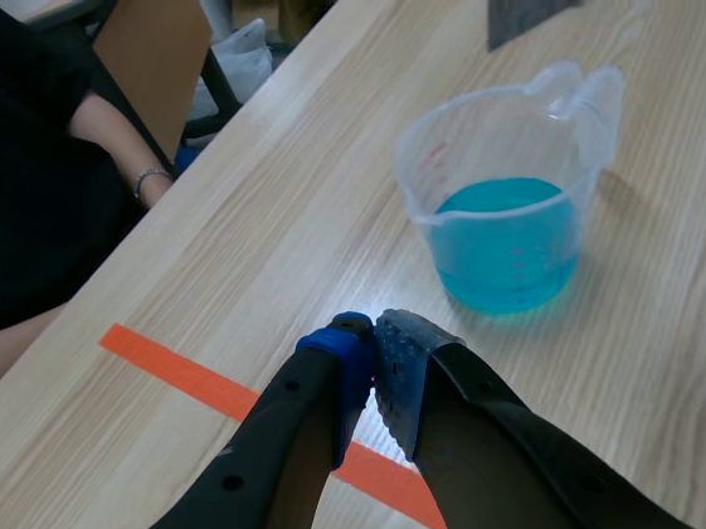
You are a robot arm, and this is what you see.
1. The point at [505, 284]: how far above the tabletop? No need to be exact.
3 cm
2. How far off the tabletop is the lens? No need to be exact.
24 cm
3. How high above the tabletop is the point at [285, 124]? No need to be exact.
0 cm
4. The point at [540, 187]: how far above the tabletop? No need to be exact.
3 cm
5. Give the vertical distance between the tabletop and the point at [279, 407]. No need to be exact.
17 cm
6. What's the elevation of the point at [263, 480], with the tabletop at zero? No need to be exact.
18 cm
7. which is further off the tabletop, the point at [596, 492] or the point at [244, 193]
the point at [596, 492]
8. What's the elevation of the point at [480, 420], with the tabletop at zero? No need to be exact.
16 cm
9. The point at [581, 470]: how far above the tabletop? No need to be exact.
16 cm
